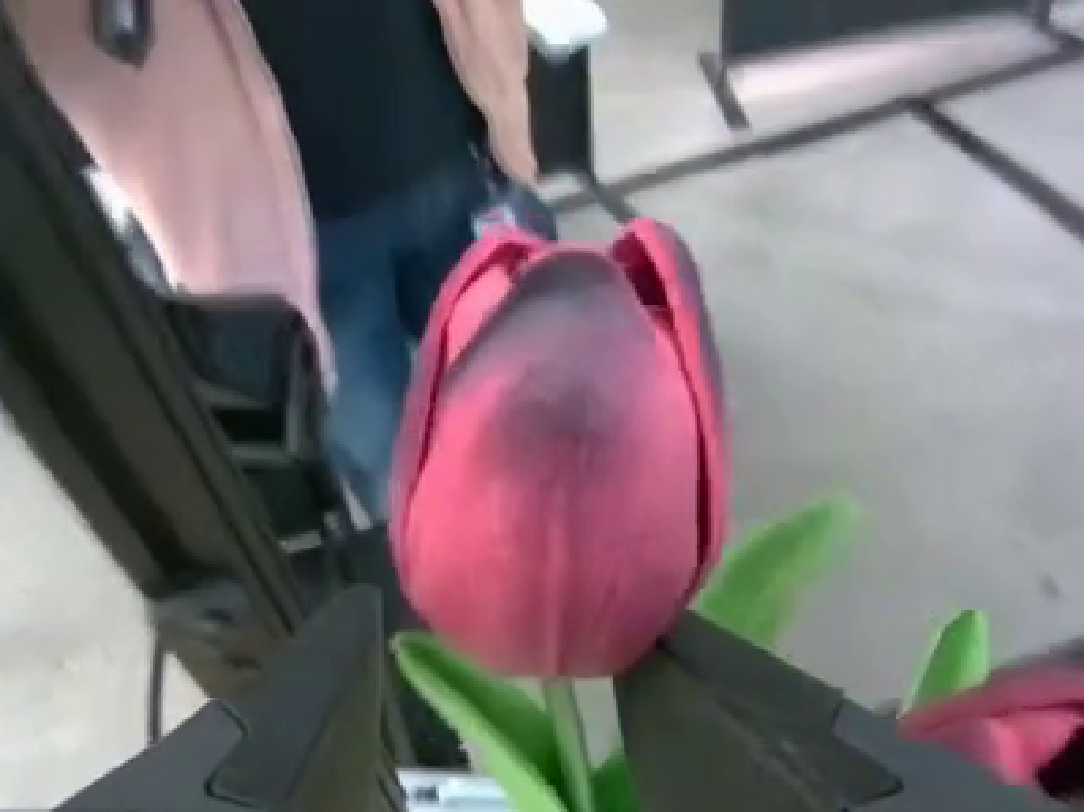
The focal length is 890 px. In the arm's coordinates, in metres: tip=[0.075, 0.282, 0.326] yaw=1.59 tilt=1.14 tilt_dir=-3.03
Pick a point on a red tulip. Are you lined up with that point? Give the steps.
Red tulip: at (562, 450)
Spot straight below the gripper: (519, 635)
Error right in the picture: about 0.009 m
Error up in the picture: about -0.003 m
Picture right, in the arm's axes = (cos(yaw), sin(yaw)) = (cos(1.59), sin(1.59)) = (-0.019, 1.000)
Picture up, in the arm's axes = (-sin(yaw), cos(yaw)) = (-1.000, -0.019)
Move = error right * picture right + error up * picture up = 0.009 * (-0.019, 1.000) + (-0.003) * (-1.000, -0.019) = (0.003, 0.009) m
Target = tip + move = (0.075, 0.282) + (0.003, 0.009) = (0.078, 0.291) m
Length of the move = sqrt(0.003^2 + 0.009^2) = 0.009 m
Lined up (within 0.02 m)? 0.009 < 0.02, so yes
